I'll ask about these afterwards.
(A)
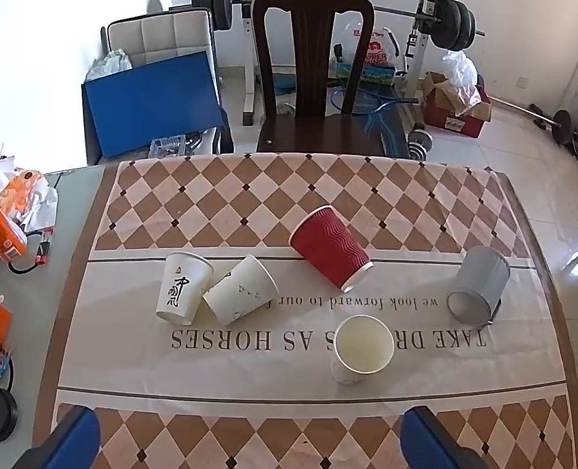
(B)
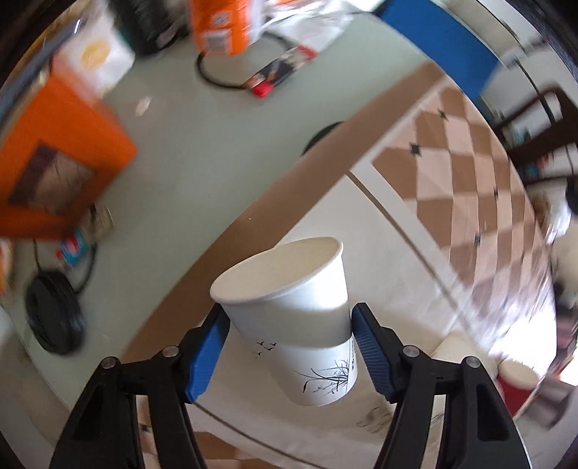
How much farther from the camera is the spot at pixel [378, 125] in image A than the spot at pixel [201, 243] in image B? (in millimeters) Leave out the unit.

1701

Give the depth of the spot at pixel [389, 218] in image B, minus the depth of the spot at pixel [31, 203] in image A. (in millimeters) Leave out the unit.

-447

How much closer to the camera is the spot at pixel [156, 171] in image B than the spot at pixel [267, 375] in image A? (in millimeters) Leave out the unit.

296

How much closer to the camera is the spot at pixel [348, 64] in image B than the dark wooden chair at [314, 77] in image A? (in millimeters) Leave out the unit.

1114

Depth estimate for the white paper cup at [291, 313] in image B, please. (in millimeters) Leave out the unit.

82

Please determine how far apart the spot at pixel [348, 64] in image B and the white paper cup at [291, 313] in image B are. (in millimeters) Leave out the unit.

292

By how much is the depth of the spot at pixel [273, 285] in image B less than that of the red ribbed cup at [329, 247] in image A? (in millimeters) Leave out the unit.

454

